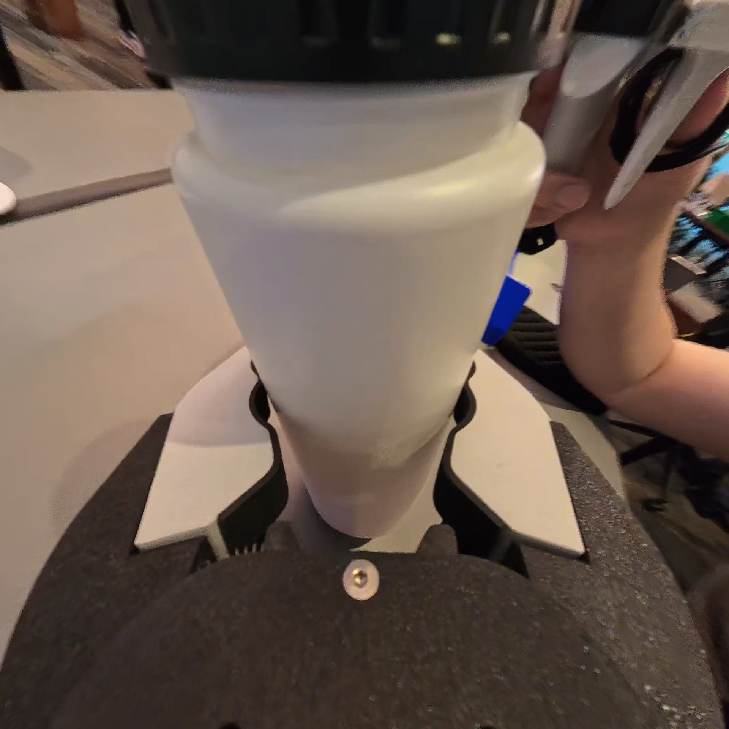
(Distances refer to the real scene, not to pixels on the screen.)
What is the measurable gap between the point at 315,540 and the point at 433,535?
0.151 metres

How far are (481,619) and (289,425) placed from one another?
70 mm

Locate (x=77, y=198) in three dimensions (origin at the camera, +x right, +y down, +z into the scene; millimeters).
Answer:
(-250, -145, 266)

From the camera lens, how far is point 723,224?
10.521ft

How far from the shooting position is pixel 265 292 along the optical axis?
55 millimetres

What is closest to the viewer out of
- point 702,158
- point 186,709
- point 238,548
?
point 186,709

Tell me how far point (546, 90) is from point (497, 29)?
0.159 metres

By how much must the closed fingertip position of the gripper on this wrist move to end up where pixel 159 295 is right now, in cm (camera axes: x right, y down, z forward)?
(-16.1, -4.6, 9.6)

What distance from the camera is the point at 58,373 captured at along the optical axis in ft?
0.599

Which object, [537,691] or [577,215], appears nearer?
[537,691]

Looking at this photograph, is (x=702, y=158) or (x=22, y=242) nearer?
(x=702, y=158)

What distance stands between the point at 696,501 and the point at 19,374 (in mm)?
2362

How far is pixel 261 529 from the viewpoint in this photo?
0.235 ft

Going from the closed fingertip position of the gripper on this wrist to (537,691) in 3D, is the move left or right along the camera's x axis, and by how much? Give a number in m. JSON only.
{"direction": "right", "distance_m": 0.023}

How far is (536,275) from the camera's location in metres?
0.576

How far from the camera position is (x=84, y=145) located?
1.016 feet

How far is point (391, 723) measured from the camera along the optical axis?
3.7 centimetres

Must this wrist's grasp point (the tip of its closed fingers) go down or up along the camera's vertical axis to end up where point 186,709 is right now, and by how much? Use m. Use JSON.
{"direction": "down", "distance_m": 0.050}

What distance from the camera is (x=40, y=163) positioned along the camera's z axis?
0.899 ft

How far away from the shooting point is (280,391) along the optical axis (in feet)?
0.274

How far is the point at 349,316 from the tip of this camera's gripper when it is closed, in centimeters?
9.0

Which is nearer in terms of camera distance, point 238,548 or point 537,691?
point 537,691

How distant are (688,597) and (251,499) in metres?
0.512

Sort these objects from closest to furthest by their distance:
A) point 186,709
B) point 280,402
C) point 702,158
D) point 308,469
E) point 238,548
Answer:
1. point 186,709
2. point 238,548
3. point 280,402
4. point 308,469
5. point 702,158

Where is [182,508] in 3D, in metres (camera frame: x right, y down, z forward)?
(-0.038, 0.030, 0.063)

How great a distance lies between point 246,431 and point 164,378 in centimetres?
16.1

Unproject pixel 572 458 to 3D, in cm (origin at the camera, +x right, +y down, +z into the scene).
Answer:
(5.2, 2.3, 7.6)
